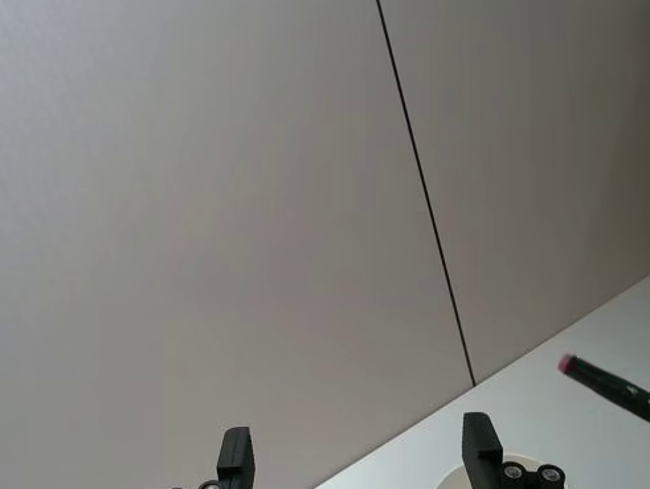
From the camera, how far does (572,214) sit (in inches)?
26.07

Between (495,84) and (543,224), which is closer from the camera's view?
(495,84)

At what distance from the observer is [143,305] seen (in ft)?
1.436

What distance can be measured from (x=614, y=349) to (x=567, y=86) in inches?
12.69

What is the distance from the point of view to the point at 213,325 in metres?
0.466

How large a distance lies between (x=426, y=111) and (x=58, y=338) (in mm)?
407

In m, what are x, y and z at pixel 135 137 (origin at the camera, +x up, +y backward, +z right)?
(0.087, -0.428, -0.153)

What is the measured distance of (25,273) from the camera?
0.397 m

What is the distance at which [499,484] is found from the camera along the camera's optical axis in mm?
146

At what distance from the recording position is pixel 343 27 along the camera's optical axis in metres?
0.502

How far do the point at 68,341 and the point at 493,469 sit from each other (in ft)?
1.195

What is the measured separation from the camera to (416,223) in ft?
1.825

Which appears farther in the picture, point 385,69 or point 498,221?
point 498,221

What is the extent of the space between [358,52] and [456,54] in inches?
4.75

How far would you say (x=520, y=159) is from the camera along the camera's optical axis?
0.615 meters

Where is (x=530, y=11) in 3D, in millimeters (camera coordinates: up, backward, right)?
(267, -600, 235)

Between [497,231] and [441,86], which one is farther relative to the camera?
[497,231]

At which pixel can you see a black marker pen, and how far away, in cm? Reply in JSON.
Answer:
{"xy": [618, 390], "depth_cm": 31.5}
